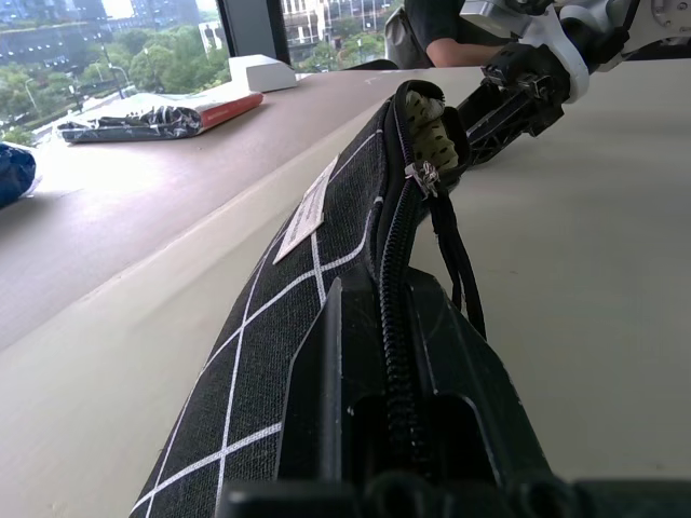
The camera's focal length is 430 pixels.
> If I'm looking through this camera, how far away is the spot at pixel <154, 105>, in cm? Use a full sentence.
The z-distance from the camera to the spot at pixel <154, 105> is 50.2cm.
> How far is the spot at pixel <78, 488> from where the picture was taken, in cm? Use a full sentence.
The spot at pixel <78, 488> appears at a camera distance of 13.9cm.
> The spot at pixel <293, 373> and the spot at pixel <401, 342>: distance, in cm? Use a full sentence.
The distance from the spot at pixel <293, 373> to the spot at pixel <401, 342> is 1.8cm.
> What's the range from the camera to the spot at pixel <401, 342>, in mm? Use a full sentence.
The spot at pixel <401, 342> appears at a camera distance of 69mm.
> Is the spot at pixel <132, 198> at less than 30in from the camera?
yes
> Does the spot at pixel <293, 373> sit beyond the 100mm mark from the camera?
no
